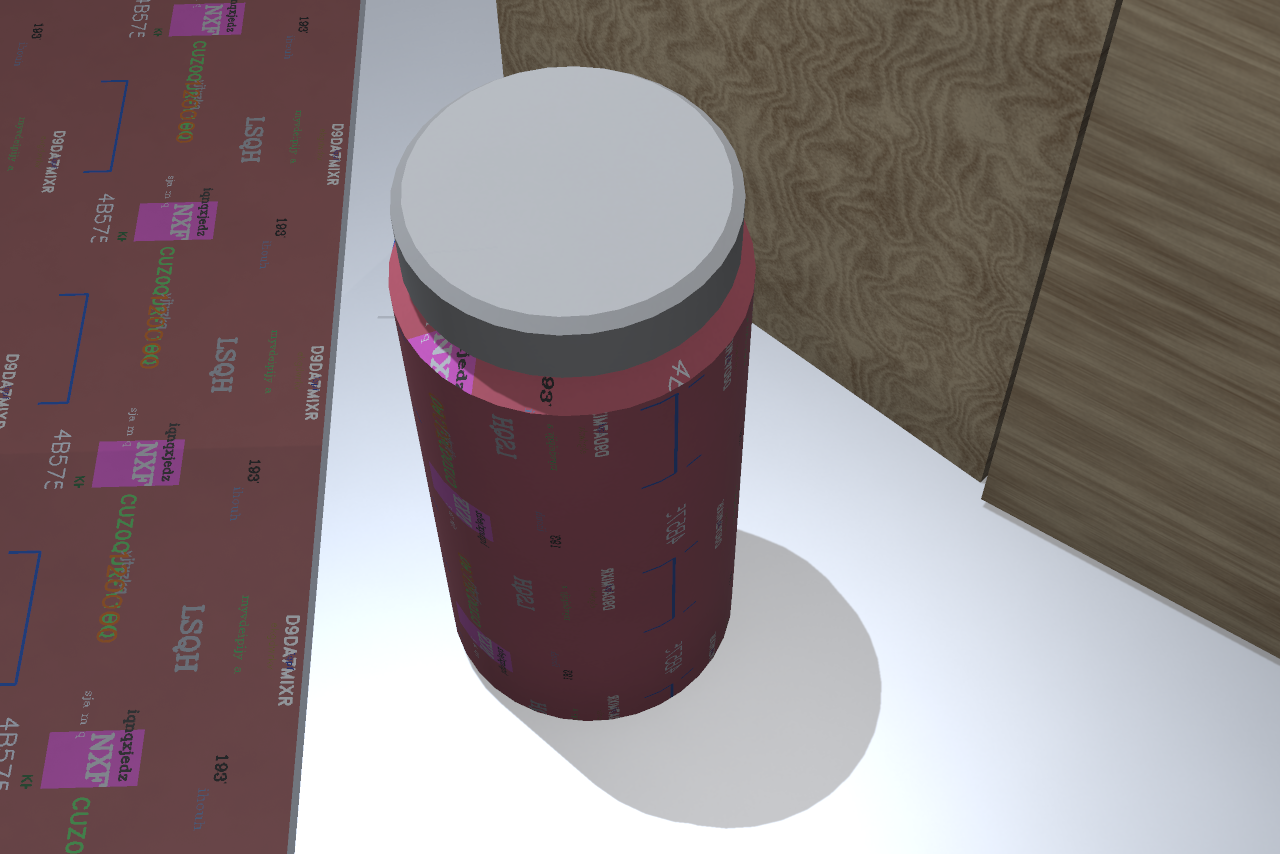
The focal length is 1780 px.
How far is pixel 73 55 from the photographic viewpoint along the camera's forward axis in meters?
1.707

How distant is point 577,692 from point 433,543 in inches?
2.43

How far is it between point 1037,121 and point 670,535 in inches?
3.98

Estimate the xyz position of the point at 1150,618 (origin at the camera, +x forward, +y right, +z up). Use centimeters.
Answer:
(39.8, 11.4, -4.3)

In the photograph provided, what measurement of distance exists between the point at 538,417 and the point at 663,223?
3.7cm

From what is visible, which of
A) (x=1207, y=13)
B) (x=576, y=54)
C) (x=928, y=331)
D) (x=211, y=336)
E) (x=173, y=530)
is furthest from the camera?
(x=211, y=336)

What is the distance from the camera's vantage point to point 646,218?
0.921 ft

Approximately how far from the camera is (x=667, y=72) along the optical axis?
1.315 ft

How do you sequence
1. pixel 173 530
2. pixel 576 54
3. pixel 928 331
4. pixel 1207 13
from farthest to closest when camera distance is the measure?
1. pixel 173 530
2. pixel 576 54
3. pixel 928 331
4. pixel 1207 13

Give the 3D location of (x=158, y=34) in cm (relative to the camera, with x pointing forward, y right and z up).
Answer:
(172.2, -46.5, 37.9)

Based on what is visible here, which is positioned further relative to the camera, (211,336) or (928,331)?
(211,336)

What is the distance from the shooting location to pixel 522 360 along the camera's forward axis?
0.277 m

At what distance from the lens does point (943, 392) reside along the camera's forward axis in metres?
0.405

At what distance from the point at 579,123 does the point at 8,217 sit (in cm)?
142.0

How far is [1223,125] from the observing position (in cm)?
29.3

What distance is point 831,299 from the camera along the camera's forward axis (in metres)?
0.413

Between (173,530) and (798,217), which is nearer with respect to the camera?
(798,217)

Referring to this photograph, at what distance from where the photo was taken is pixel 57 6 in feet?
5.724

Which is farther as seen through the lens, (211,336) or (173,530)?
(211,336)

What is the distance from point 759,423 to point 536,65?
4.09 inches

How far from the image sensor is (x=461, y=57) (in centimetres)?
49.8

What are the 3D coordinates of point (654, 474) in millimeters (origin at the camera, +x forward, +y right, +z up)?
(304, 2, -8)

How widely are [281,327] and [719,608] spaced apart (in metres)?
1.200
